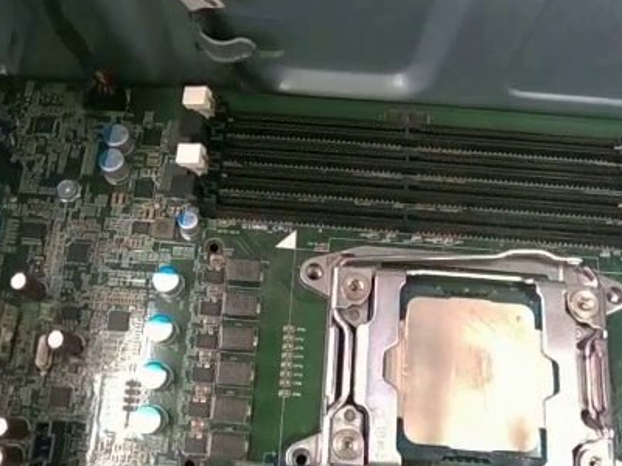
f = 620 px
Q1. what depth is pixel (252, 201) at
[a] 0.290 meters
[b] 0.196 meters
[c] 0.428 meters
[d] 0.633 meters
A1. b

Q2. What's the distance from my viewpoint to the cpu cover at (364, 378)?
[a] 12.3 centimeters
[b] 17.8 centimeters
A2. b

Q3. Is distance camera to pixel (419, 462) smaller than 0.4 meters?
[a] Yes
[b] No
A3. a

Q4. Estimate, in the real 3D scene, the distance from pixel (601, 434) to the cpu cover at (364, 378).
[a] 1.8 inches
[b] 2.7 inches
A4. b

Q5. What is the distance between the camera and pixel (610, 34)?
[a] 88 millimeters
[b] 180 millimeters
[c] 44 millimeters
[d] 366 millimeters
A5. b

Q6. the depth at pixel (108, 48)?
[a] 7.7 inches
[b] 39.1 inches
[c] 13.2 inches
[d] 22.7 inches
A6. a

